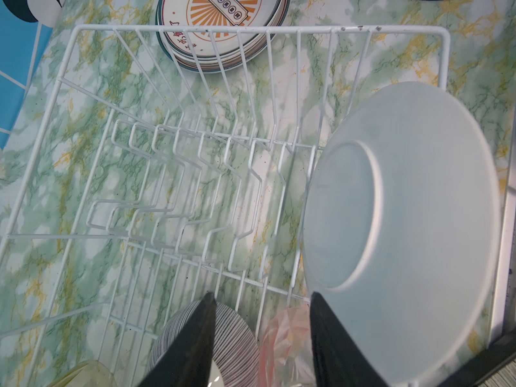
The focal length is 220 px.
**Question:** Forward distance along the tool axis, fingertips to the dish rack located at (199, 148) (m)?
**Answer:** about 0.218 meters

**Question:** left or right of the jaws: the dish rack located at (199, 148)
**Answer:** left

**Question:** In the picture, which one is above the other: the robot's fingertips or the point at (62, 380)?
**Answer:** the robot's fingertips

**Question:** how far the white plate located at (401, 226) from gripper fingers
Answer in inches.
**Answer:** about 2.9 inches

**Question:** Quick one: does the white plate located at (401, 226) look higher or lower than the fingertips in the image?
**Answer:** higher

